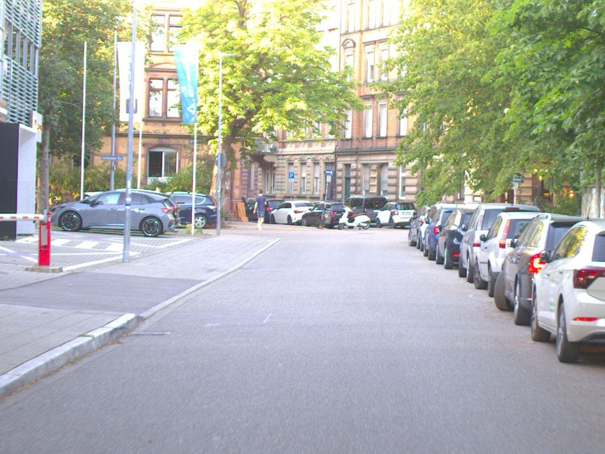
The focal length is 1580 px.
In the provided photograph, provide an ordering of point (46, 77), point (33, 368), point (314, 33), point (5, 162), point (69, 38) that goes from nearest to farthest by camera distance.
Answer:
point (33, 368), point (5, 162), point (46, 77), point (69, 38), point (314, 33)

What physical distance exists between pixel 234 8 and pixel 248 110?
4.94m

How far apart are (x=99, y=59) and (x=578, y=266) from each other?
46.3m

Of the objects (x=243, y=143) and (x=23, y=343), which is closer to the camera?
(x=23, y=343)

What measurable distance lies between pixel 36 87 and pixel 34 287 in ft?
101

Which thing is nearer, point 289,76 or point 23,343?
point 23,343

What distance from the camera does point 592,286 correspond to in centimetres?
1537

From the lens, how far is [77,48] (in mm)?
65065

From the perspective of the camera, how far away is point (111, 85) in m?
63.5

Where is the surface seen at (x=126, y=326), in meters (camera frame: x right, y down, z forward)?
(-1.99, 1.11, 17.95)

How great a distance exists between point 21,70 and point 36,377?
122ft

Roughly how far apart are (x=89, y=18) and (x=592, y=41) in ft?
128

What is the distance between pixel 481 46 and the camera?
47.7 meters

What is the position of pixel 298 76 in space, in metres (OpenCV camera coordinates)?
(-0.18, -7.08, 74.79)

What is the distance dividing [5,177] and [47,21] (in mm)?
13623

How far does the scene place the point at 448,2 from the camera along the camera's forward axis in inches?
2043

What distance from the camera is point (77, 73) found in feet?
192

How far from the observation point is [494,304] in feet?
76.0

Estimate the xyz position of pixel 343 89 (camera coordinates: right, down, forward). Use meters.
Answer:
(1.95, -6.46, 74.79)

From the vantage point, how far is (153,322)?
1999 cm

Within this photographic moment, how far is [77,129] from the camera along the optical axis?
6304 cm

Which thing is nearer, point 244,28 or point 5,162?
point 5,162

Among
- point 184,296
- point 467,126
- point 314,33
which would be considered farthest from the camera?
point 314,33
